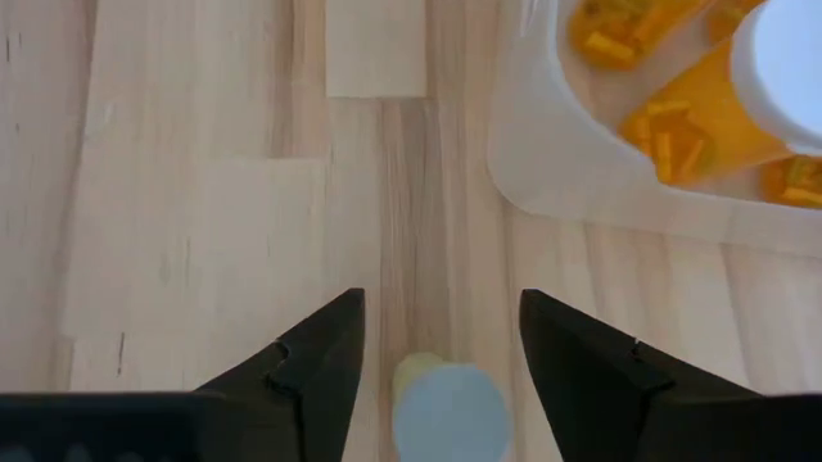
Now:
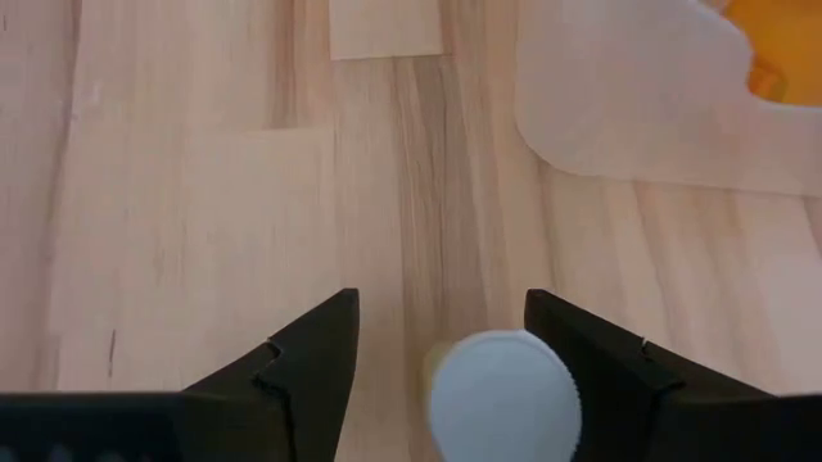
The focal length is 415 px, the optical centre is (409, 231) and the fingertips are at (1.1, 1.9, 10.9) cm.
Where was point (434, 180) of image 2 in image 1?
[412, 207]
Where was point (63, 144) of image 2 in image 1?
[77, 161]
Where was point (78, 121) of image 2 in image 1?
[91, 141]
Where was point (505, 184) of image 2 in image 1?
[473, 216]
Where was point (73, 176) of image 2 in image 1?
[86, 191]
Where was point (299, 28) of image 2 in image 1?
[299, 64]
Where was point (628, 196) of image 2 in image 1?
[578, 233]
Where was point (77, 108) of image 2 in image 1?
[90, 129]
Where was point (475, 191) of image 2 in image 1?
[447, 221]
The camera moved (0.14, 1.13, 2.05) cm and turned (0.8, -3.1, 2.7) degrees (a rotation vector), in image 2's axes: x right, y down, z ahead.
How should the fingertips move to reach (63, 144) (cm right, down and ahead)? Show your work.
In image 1: (77, 161)
Lens distortion: small
Corrected for the turn = (77, 161) rotated by (-0.8, 3.1, -2.7) degrees = (110, 184)
Disparity in x = 110 - 63 = 47 px
Pixels from centre = 110 - 409 = -299 px
Depth = (focal length · move right - pixels from centre · move ahead) / disparity = (415 · 0.14 - (-299) · 2.05) / 47 = (58.1 - (-612.95)) / 47 = 671.05 / 47 = 14.3 cm
Right of the camera ≈ -12.1 cm
Down from the camera ≈ -3.1 cm
Offset = (right, down, depth) - fingertips = (-12.1, -3.1, 14.3) - (1.1, 1.9, 10.9) = (-13.2, -5.0, 3.4) cm
Between the fingers? no
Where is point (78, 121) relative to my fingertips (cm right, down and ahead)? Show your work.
In image 1: (91, 141)
Lens distortion: small
Corrected for the turn = (91, 141) rotated by (-0.8, 3.1, -2.7) degrees = (122, 164)
Disparity in x = 122 - 78 = 44 px
Pixels from centre = 122 - 409 = -287 px
Depth = (focal length · move right - pixels from centre · move ahead) / disparity = (415 · 0.14 - (-287) · 2.05) / 44 = (58.1 - (-588.35)) / 44 = 646.45 / 44 = 14.7 cm
Right of the camera ≈ -11.9 cm
Down from the camera ≈ -4.0 cm
Offset = (right, down, depth) - fingertips = (-11.9, -4.0, 14.7) - (1.1, 1.9, 10.9) = (-13.0, -5.9, 3.8) cm
Between the fingers? no
